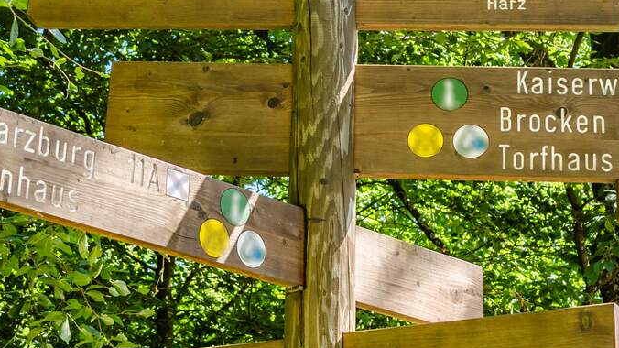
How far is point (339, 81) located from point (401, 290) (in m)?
0.62

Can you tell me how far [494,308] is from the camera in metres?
7.16

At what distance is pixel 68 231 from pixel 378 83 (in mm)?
2474

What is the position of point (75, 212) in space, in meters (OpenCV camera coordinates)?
(-0.49, 0.08, 2.20)

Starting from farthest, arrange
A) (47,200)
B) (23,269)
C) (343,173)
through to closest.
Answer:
(23,269) → (343,173) → (47,200)

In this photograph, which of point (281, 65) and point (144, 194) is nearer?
point (144, 194)

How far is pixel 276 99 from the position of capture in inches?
108

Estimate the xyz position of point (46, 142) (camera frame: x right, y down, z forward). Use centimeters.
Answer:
(-55, -7, 217)

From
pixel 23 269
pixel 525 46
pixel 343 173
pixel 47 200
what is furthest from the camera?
pixel 525 46

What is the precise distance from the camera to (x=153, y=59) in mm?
8675

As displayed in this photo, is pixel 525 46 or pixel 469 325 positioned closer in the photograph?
pixel 469 325

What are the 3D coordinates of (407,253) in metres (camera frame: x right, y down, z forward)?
(0.27, 0.22, 2.92)

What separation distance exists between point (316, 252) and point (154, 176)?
1.53 ft

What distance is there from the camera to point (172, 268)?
9.15m

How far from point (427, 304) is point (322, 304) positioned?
0.53 meters

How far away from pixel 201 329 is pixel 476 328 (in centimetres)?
687

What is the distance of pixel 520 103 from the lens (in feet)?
8.78

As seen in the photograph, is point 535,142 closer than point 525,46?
Yes

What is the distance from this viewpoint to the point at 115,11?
289cm

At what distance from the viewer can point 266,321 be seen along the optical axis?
881 cm

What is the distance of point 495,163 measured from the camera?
104 inches

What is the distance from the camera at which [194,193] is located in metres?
2.40

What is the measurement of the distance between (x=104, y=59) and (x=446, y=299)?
6.17 m
